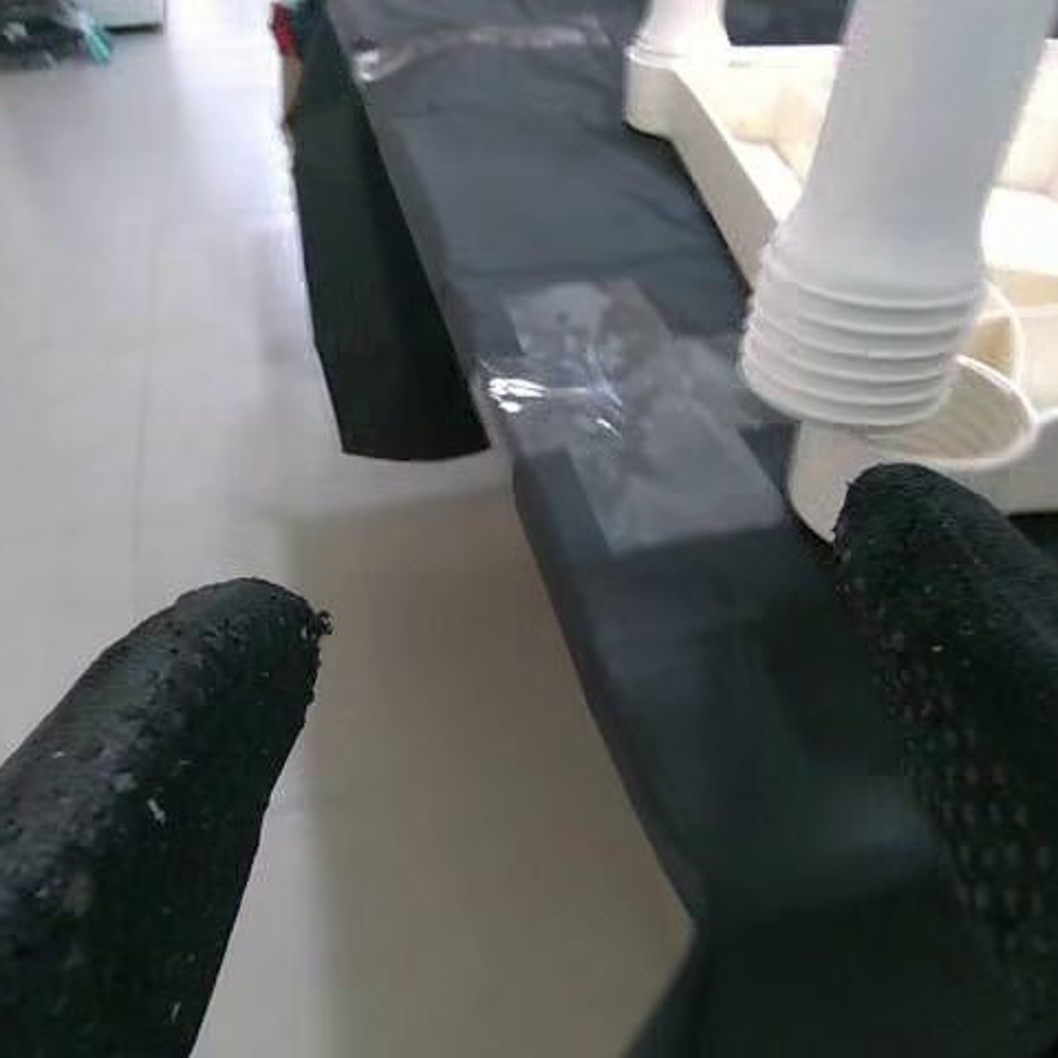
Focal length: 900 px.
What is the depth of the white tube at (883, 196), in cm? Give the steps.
True span ≈ 3.7 cm
Endpoints: (808, 176), (978, 223)
Span in the image = √((978 - 808)² + (223 - 176)²) = 176 px
Depth = focal length × true span / span in the image = 900 × 3.7 / 176 = 18.9 cm
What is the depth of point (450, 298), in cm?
36.7
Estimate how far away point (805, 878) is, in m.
0.178
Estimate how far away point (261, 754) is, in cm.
8.6
